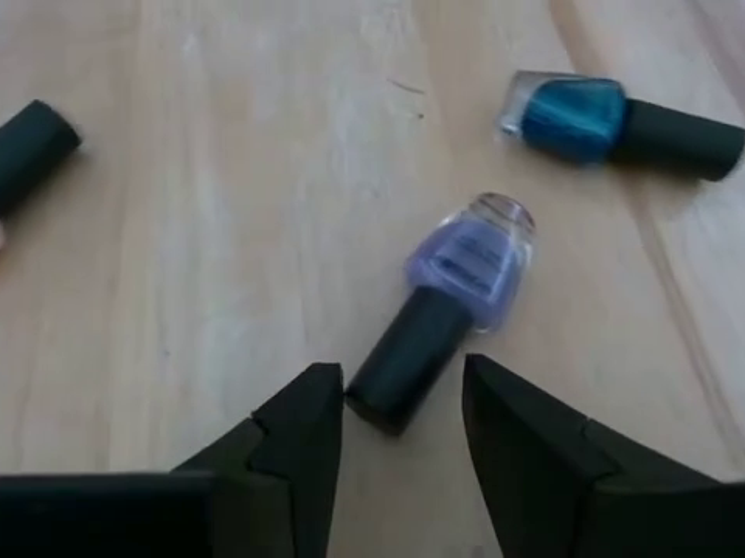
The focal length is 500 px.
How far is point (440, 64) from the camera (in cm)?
16.2
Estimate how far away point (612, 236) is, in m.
0.138
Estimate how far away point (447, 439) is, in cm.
11.4
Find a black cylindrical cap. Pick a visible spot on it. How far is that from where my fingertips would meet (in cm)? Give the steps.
Where the fingertips would meet: at (400, 372), depth ≈ 11.0 cm
Black cylindrical cap: at (399, 372), depth ≈ 10.7 cm
Ahead = object depth - fingertip depth = 10.7 - 11.0 = -0.3 cm
Right of the fingertips ≈ 0.0 cm
Down from the fingertips ≈ 0.0 cm
Straight-line distance = sqrt(ahead^2 + right^2 + down^2) = sqrt((-0.3)^2 + 0.0^2 + 0.0^2) = 0.3 cm
